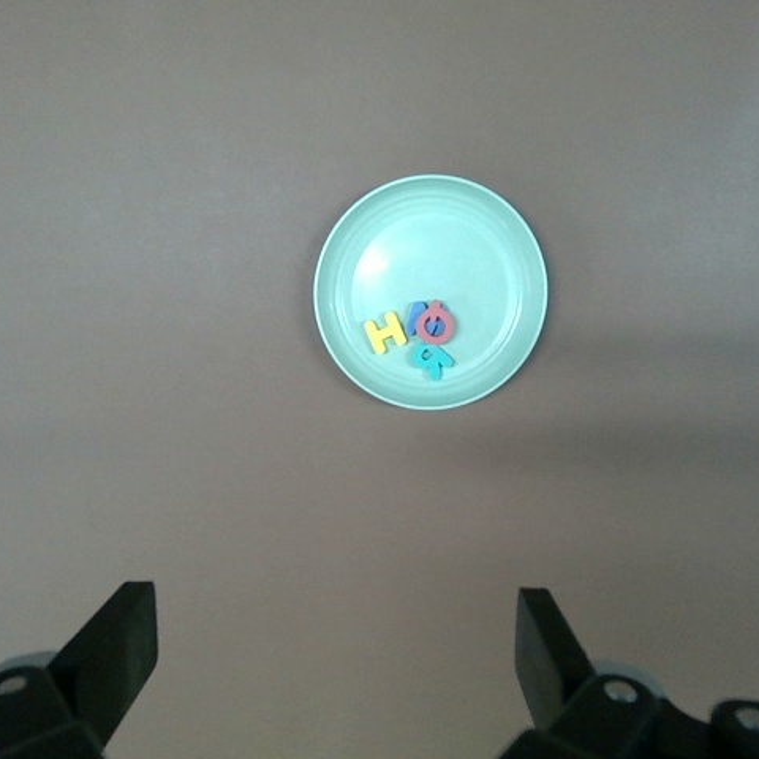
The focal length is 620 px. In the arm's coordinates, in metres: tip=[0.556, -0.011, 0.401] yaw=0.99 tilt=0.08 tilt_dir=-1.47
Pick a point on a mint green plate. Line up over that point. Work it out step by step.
Mint green plate: at (426, 237)
Spot straight below the gripper: (392, 395)
Error right in the picture ≈ 0.031 m
Error up in the picture ≈ 0.137 m
Picture right, in the arm's axes = (cos(yaw), sin(yaw)) = (cos(0.99), sin(0.99)) = (0.549, 0.836)
Picture up, in the arm's axes = (-sin(yaw), cos(yaw)) = (-0.836, 0.549)
Move = error right × picture right + error up × picture up = 0.031 × (0.549, 0.836) + 0.137 × (-0.836, 0.549) = (-0.098, 0.101) m
New position = tip + move = (0.556, -0.011) + (-0.098, 0.101) = (0.458, 0.090) m
Length of the move = √((-0.098)² + 0.101²) = 0.141 m
Lined up to begin with (within 0.02 m)? 0.141 ≥ 0.02, so no
